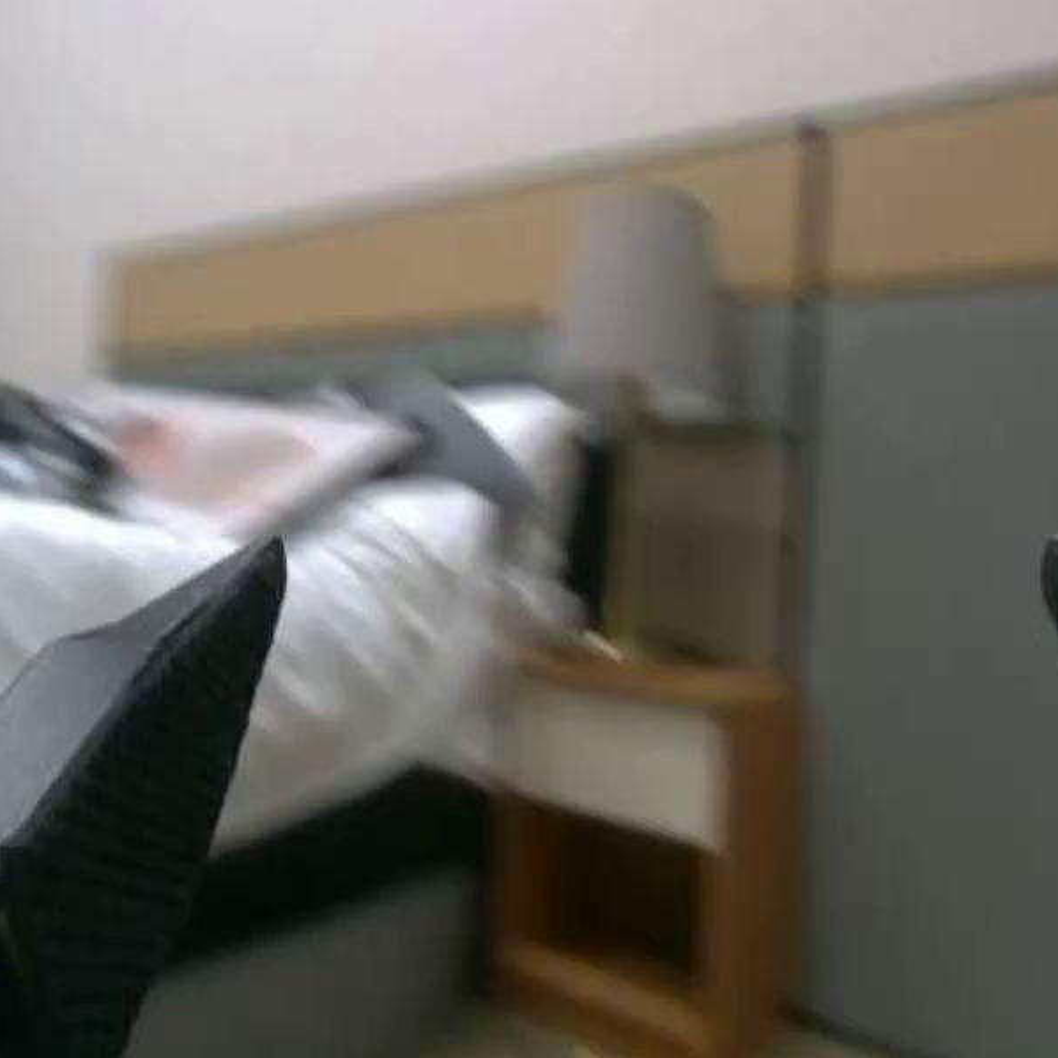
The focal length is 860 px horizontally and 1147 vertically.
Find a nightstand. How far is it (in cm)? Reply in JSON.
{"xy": [644, 926], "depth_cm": 153.2}
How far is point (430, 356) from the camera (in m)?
1.844
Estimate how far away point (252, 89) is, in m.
2.279
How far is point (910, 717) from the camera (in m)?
1.298
